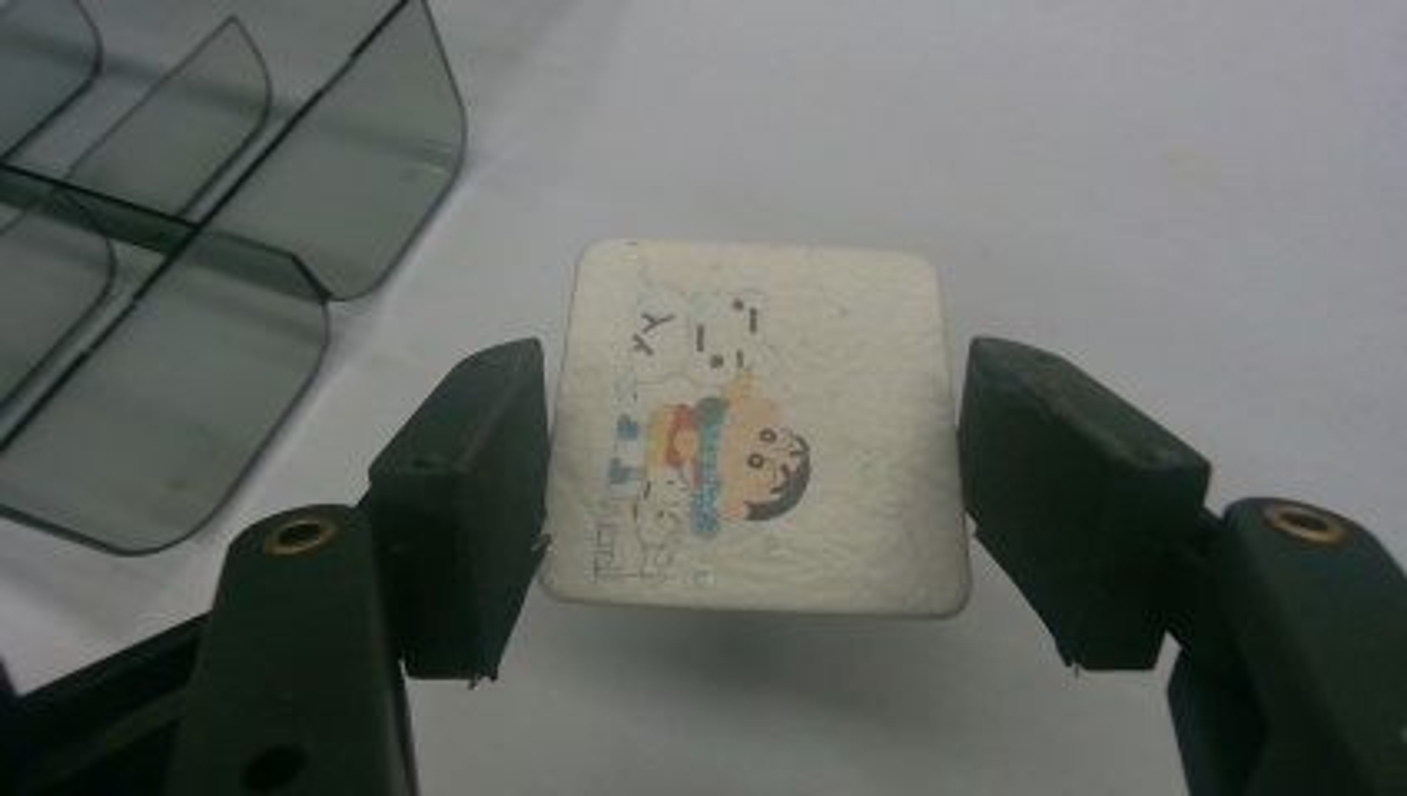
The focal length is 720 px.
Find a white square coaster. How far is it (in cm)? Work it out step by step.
Pixel: (754, 489)
Endpoints: (555, 418), (953, 436)
Apparent size = sqrt((953 - 555)**2 + (436 - 418)**2) = 398 px
Physical size ~ 5.0 cm
Distance = focal length * physical size / apparent size = 720 * 5.0 / 398 = 9.0 cm
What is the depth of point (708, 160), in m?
0.182
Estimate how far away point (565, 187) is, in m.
0.179
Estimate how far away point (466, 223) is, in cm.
17.5
